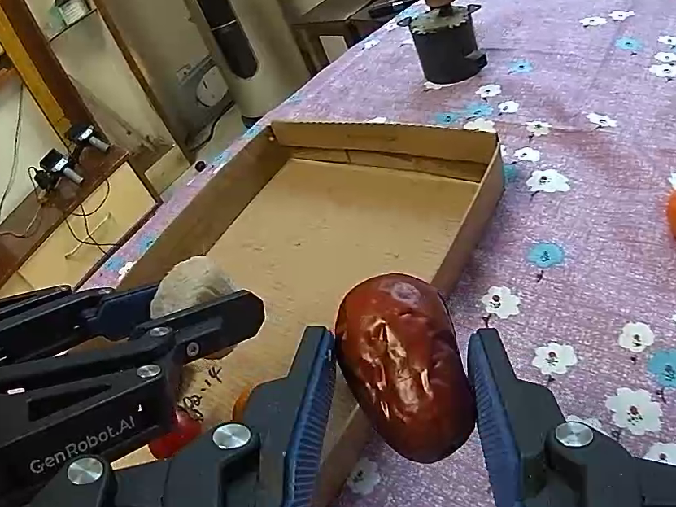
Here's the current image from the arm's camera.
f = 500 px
In the wrist camera image, which vertical direction is the wrinkled red date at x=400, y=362 from the cardboard box at x=314, y=207? Reply with down or up.
down
Depth from the camera, the wrinkled red date as reference: is the cardboard box at x=314, y=207 farther or closer?
farther
Is the wrinkled red date under 0.05 m wide? Yes or no?
Yes
